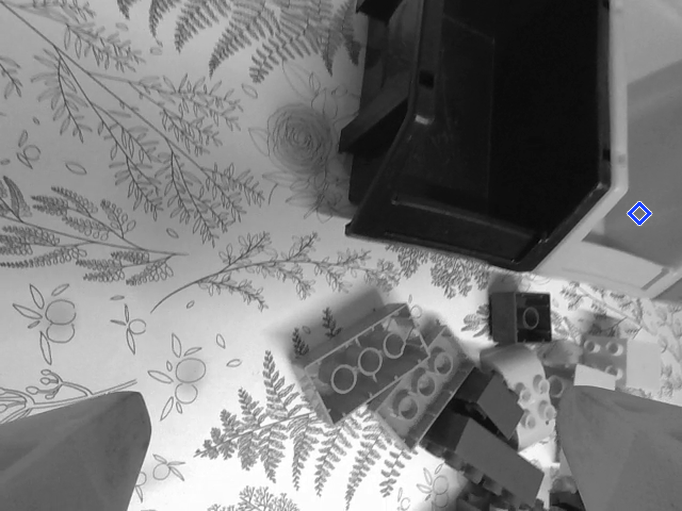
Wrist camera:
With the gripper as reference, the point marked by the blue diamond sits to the right.
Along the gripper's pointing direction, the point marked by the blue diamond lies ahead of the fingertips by 21.6 cm.
